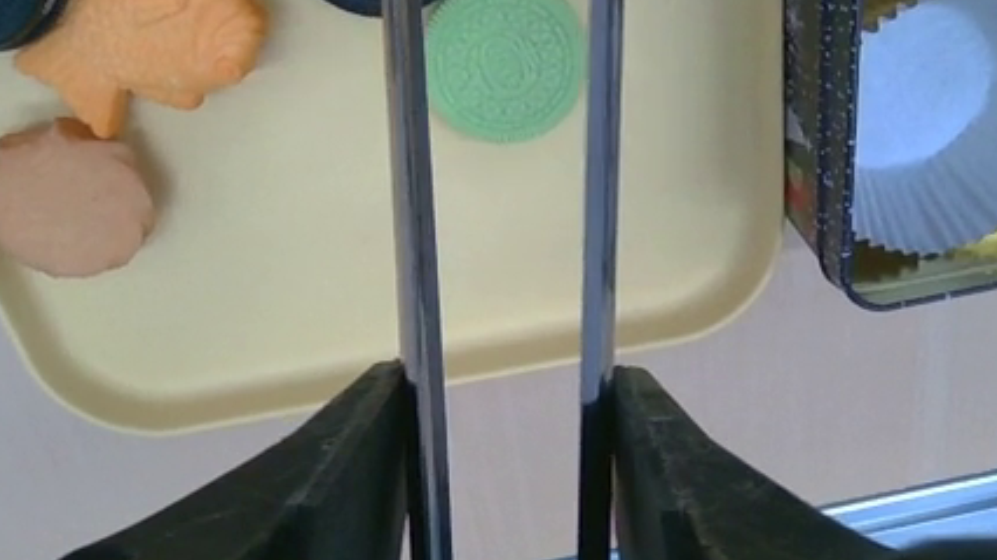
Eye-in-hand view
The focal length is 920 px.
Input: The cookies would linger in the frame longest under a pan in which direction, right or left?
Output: Left
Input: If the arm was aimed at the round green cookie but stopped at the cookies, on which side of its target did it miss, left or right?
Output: Left
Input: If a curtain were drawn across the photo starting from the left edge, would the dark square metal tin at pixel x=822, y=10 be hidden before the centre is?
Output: No
